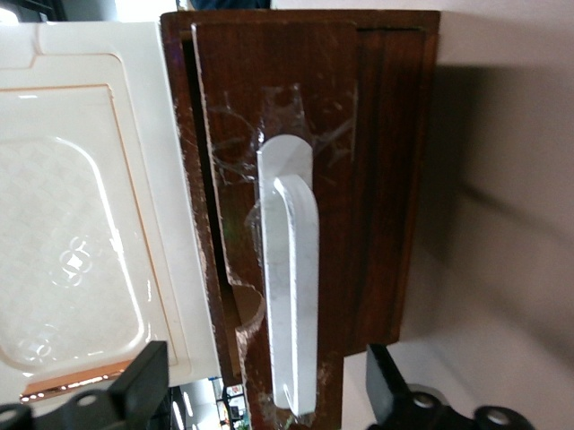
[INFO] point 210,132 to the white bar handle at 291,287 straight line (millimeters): 91
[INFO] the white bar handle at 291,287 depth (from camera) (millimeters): 188
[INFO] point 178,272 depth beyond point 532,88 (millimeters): 119
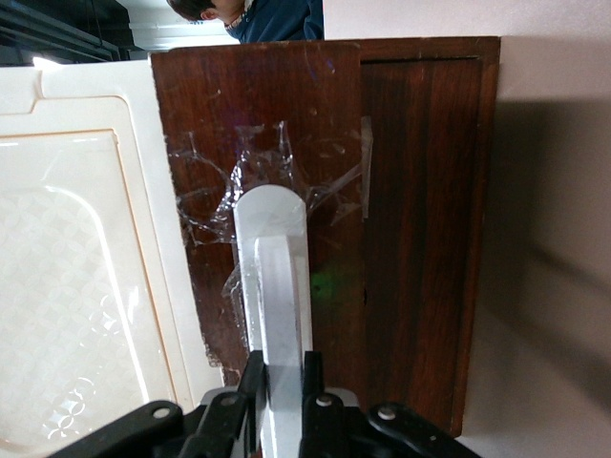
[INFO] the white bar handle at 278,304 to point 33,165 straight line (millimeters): 208
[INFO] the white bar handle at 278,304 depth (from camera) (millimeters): 138
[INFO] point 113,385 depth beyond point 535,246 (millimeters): 66
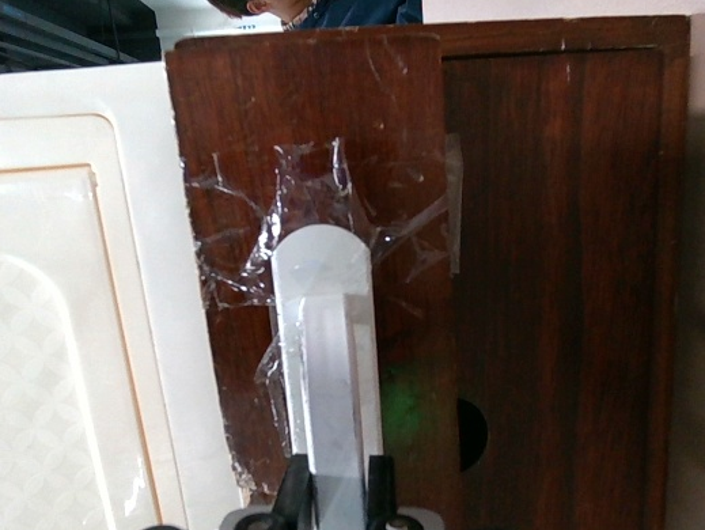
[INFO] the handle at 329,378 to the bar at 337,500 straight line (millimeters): 33
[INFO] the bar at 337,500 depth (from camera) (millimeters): 139
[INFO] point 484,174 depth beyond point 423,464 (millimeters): 35
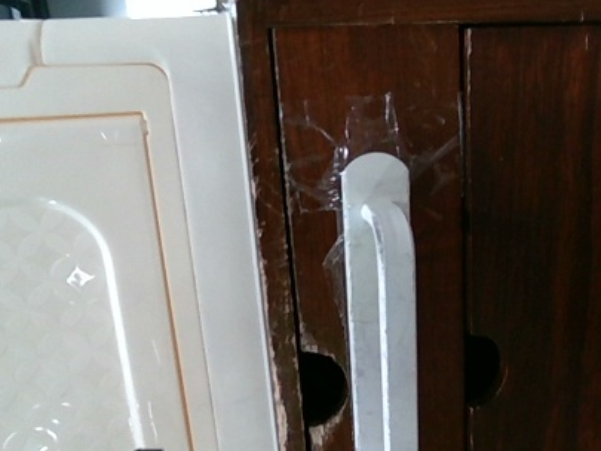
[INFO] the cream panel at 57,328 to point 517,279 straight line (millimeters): 210
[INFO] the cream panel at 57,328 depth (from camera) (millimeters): 259
